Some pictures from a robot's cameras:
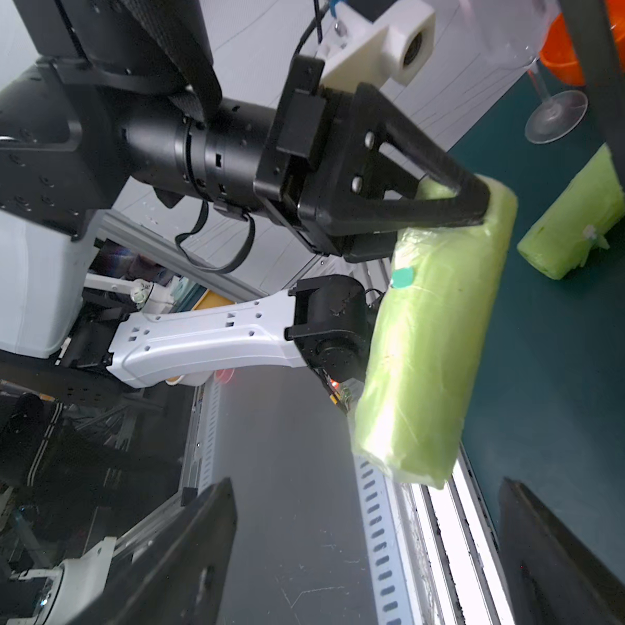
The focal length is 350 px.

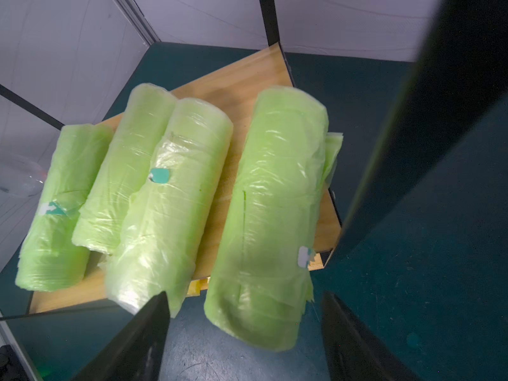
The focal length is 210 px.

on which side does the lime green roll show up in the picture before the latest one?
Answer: Right
